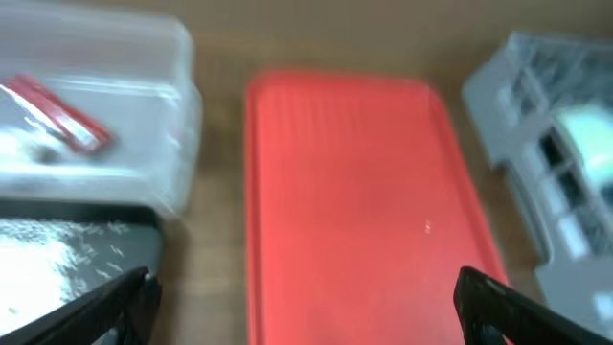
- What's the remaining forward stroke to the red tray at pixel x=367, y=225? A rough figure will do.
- 237 millimetres
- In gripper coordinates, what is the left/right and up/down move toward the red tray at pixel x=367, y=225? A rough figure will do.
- 72 millimetres right; 148 millimetres down
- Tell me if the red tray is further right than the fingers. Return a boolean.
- true
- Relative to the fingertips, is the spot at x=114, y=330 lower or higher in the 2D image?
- lower
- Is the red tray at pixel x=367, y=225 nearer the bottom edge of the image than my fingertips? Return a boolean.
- false
